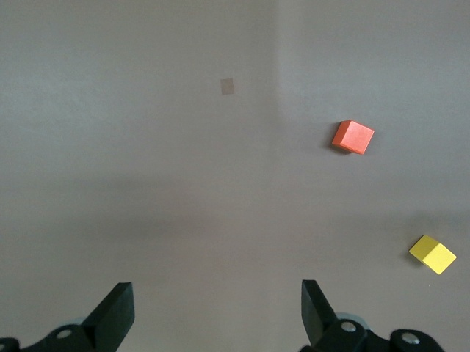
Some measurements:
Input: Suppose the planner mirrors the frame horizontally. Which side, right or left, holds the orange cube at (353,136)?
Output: left
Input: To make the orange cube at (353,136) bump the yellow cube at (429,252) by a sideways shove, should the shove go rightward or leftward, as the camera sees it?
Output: rightward
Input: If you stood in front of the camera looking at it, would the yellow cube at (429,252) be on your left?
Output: yes
